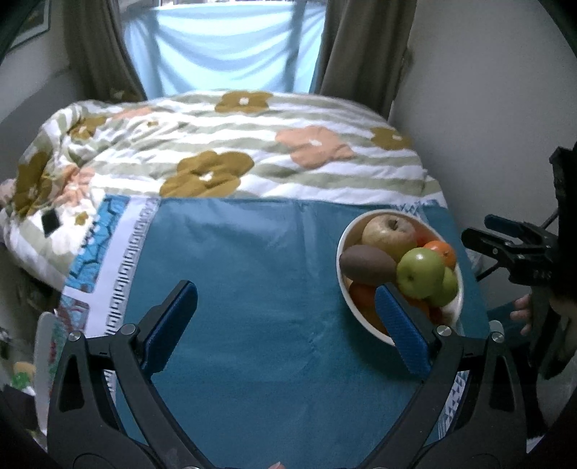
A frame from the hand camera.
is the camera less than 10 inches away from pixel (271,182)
No
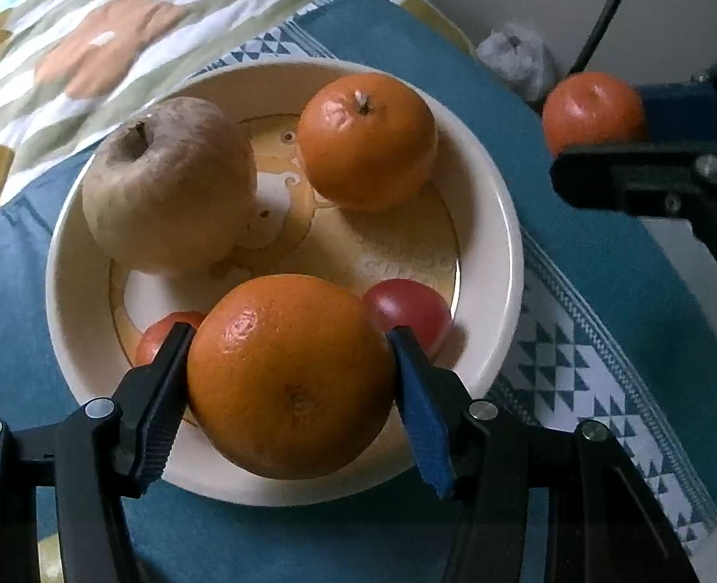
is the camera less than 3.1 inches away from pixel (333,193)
No
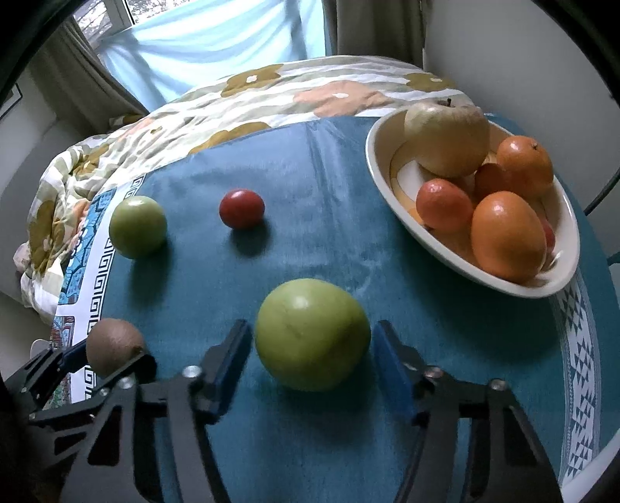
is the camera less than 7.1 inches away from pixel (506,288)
Yes
